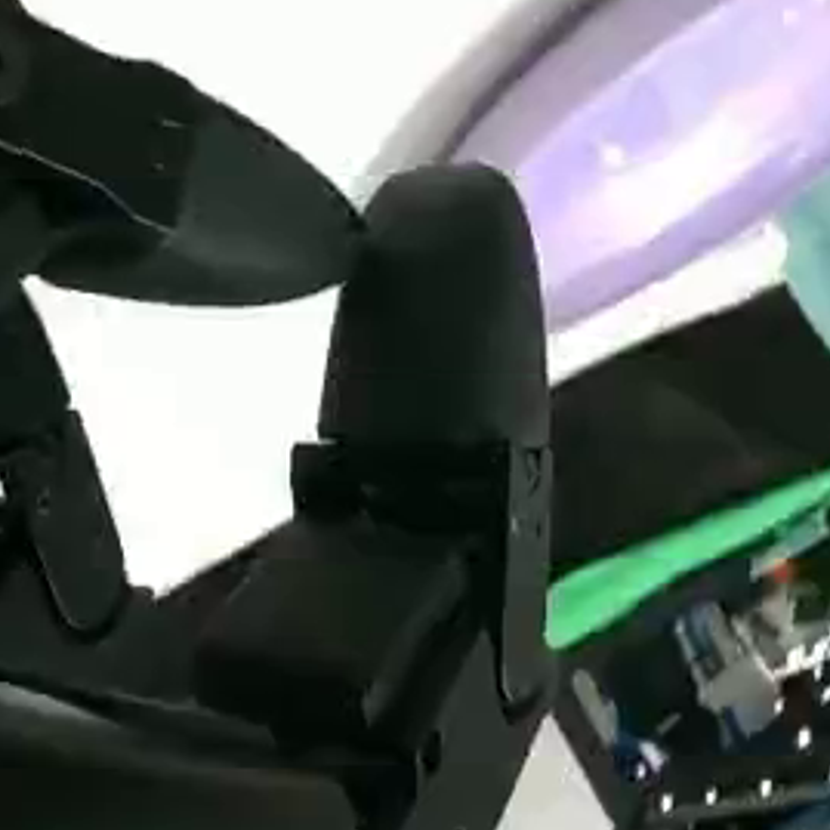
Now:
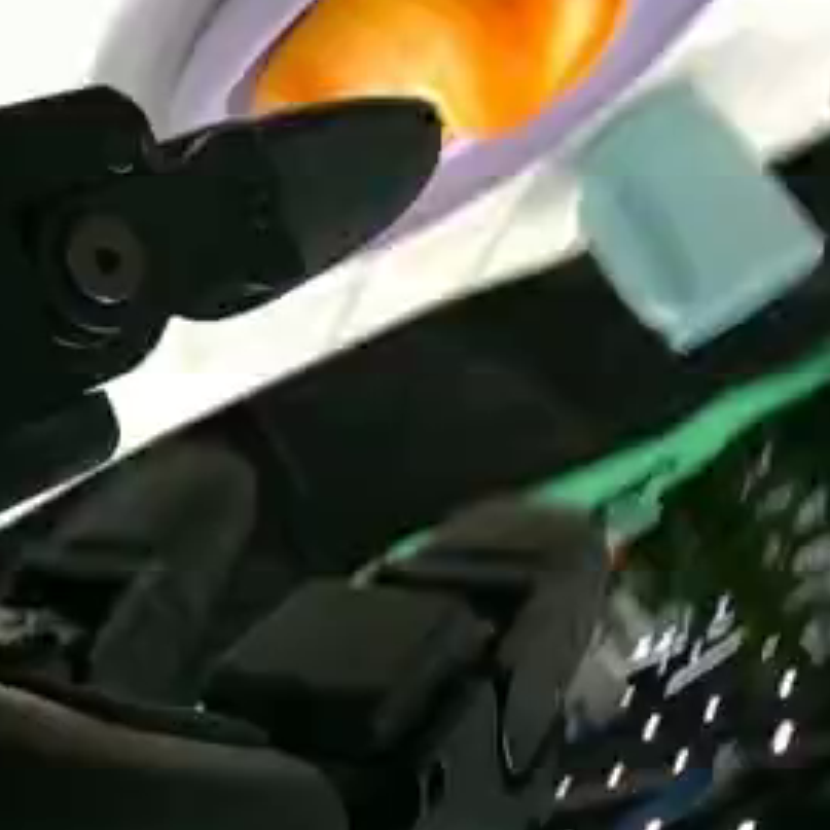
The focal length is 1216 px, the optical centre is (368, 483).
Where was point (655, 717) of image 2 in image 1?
[808, 727]
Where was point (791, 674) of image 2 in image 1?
out of view
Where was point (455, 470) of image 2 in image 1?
[630, 498]
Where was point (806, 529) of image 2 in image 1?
out of view
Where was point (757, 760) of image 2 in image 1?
out of view
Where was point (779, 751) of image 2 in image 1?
out of view
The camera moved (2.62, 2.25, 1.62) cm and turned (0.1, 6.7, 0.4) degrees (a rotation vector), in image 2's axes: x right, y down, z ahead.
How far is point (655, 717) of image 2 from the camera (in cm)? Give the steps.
Same point in image 1: (808, 727)
Lens distortion: small
Corrected for the turn = (808, 727) rotated by (-0.1, -6.7, -0.4) degrees = (655, 718)
Shift in y = 718 - 717 = 1 px, too small to triangulate
Estimated depth ≈ 519.0 cm
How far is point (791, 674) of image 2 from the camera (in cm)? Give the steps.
Same point in image 1: out of view, so can't triangulate
Estimated depth ≈ 496.6 cm
